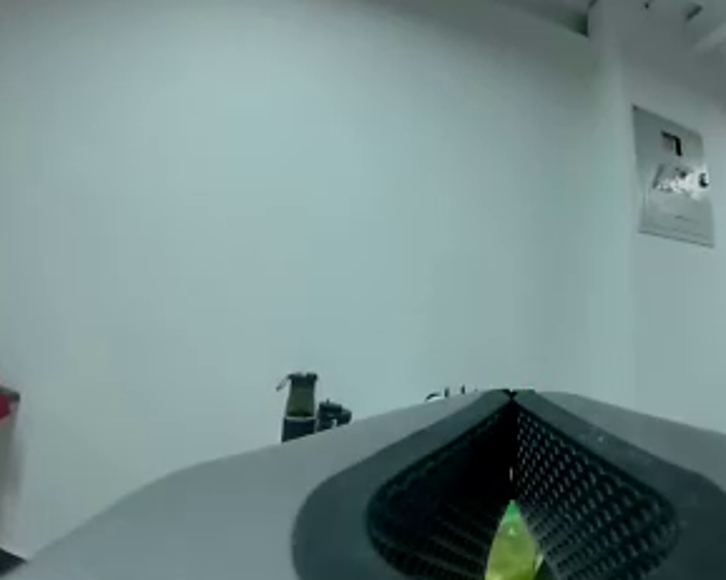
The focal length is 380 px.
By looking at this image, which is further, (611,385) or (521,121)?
(521,121)

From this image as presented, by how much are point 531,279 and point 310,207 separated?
82.7 cm

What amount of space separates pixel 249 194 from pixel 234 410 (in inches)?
26.60

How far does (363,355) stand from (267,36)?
1212 mm

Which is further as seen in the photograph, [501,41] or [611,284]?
[501,41]

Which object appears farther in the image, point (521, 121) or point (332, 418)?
point (521, 121)

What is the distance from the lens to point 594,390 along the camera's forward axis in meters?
1.252

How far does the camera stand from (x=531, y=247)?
131.5 cm

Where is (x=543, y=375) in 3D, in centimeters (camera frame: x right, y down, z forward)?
(63.6, 33.9, 129.1)

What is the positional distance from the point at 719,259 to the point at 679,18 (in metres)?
1.433

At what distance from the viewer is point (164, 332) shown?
124.7cm

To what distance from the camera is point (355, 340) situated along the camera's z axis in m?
1.271

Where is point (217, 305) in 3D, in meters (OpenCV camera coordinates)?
(-0.457, 0.054, 1.259)

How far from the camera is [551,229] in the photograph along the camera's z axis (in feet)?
4.335

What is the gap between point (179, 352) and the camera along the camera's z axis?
1.246 metres

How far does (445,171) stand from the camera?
4.303 ft

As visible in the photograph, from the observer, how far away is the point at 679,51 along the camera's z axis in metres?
1.247

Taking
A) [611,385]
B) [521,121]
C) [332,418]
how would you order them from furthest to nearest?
[521,121] > [611,385] > [332,418]

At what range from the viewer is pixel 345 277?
4.195ft

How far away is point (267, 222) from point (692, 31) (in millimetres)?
2351

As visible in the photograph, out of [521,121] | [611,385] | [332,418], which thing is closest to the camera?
[332,418]

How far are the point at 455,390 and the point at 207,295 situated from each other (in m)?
0.852

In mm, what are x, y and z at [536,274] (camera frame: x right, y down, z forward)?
(632, -40, 1309)
